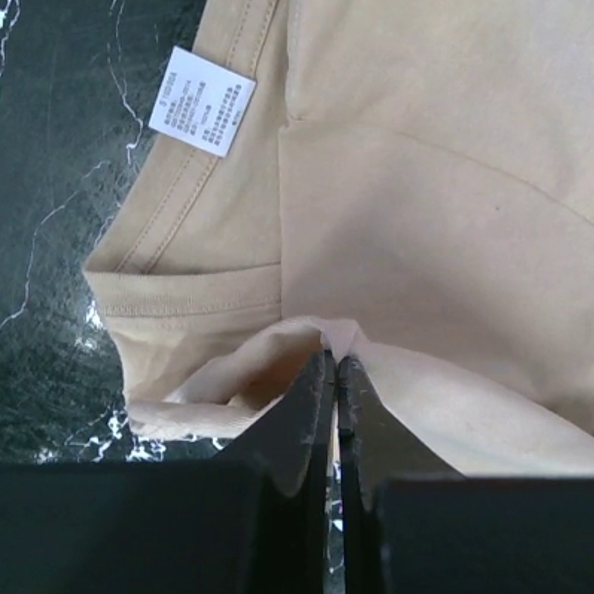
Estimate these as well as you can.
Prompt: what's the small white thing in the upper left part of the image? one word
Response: Label

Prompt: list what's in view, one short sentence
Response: A beige garment with a white label, a dark marble-patterned surface, and a black two-jaw gripper.

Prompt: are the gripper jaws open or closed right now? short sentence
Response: The gripper jaws are nearly closed, pinching a fold of the fabric.

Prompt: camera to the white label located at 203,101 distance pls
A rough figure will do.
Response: about 21 centimeters

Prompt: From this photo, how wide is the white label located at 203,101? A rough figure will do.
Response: about 3 centimeters

